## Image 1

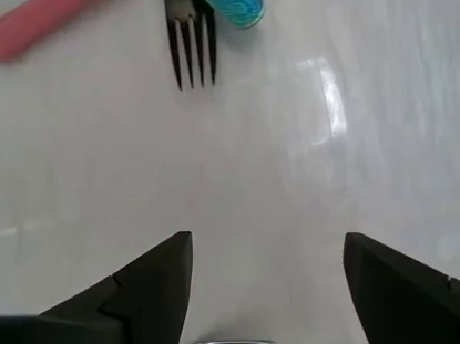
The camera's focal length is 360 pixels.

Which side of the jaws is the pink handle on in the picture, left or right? Left.
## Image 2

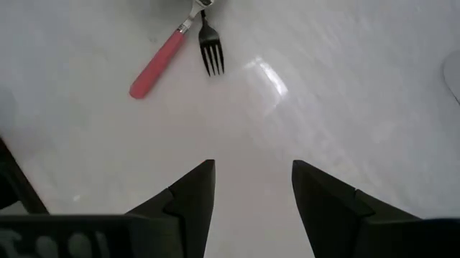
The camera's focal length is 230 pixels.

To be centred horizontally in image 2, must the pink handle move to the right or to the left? Right.
